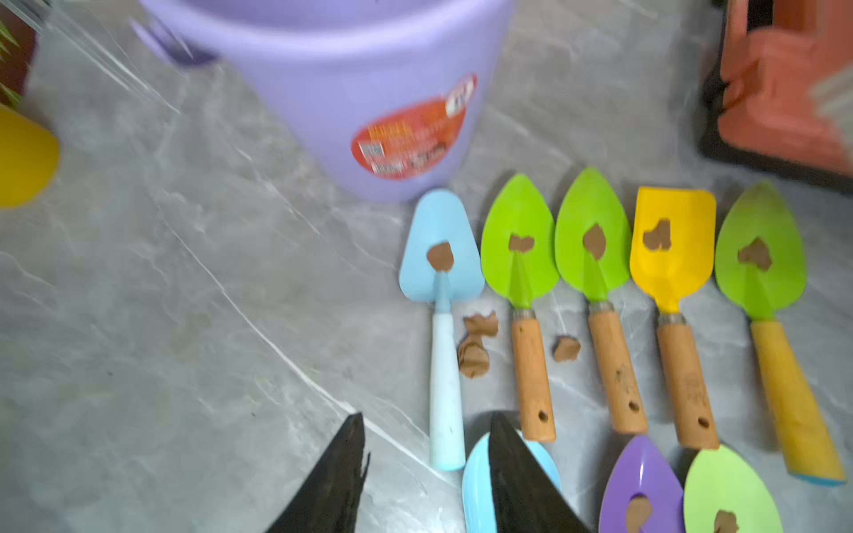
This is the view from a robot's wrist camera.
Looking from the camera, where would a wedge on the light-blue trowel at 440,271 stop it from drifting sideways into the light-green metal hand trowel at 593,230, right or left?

right

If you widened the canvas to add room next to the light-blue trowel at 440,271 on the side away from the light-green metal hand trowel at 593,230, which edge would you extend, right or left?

left

